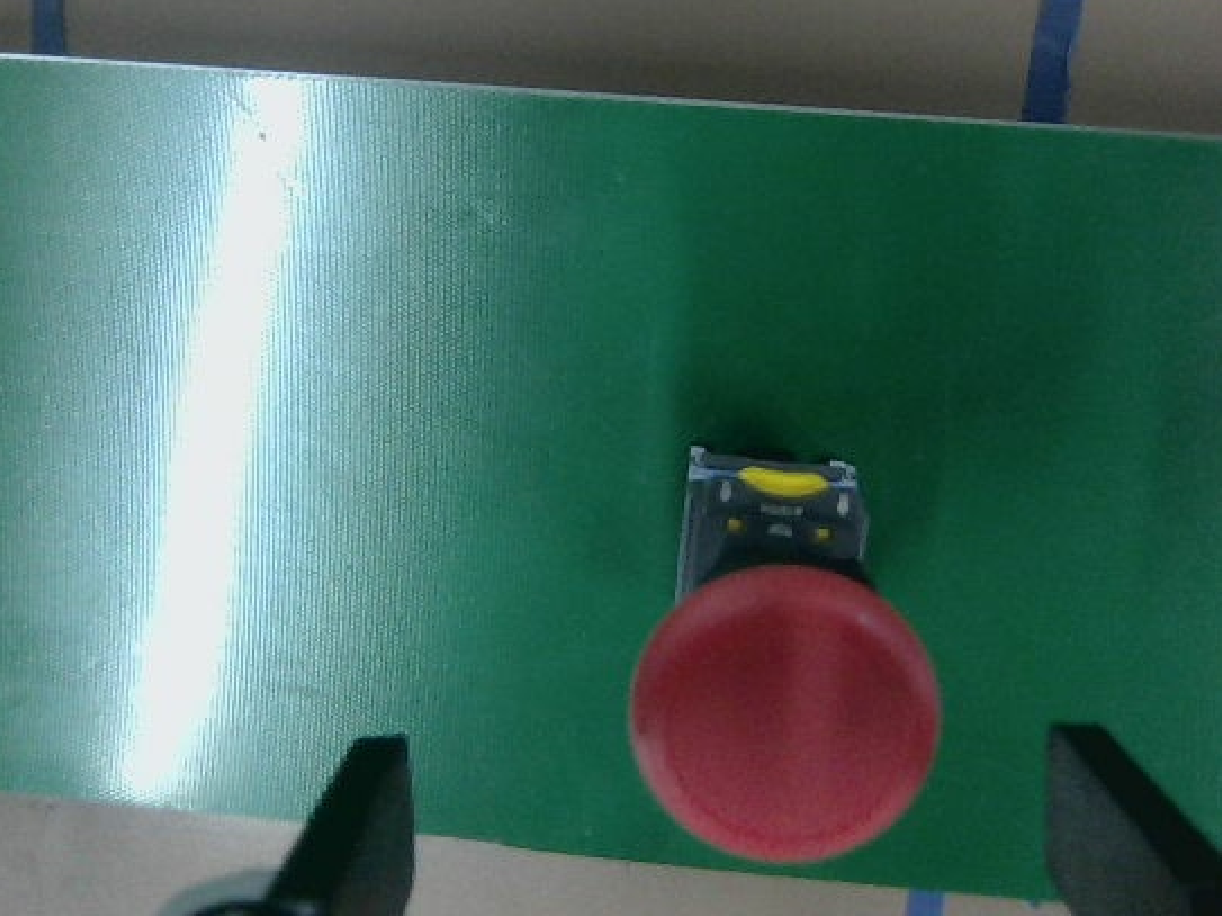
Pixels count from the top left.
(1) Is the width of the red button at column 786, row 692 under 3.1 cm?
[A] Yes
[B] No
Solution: B
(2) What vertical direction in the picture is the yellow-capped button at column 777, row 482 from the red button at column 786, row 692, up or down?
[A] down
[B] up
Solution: B
